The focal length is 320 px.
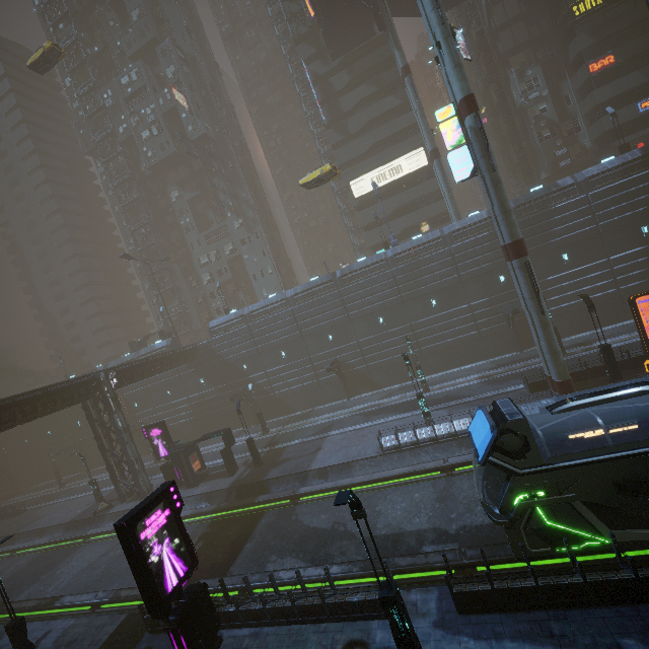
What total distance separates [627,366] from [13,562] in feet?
167

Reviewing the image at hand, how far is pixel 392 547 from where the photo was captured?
14922mm

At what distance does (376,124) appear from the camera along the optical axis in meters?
44.5

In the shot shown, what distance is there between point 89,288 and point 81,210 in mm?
17614

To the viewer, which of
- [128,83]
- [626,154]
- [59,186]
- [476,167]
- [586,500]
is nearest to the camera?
[586,500]

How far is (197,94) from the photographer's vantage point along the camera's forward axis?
5141 centimetres

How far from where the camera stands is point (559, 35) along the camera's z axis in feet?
122

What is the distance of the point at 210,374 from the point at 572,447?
3830cm

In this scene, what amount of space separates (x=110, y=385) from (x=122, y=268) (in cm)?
5357

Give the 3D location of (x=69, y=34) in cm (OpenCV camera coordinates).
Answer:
(-4234, -4807, 5388)

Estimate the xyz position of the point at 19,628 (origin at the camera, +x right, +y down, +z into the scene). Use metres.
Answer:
(-12.66, 12.61, 13.48)

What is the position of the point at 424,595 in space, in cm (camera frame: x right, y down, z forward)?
(336, 914, 1093)

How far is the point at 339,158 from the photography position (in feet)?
148

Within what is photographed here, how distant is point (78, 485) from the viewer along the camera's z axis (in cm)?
4266

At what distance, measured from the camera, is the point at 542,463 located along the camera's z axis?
10.1m

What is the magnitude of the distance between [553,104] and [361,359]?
3689cm

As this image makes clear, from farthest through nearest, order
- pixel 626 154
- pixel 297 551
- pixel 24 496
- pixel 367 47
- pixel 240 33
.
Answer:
pixel 240 33, pixel 24 496, pixel 367 47, pixel 626 154, pixel 297 551

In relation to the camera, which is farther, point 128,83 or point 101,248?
point 101,248

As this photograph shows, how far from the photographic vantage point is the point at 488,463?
10742 millimetres

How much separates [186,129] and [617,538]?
62.3m

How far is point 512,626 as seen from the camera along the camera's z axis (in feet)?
30.0

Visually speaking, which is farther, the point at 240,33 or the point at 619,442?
the point at 240,33

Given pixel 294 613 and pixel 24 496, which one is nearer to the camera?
pixel 294 613
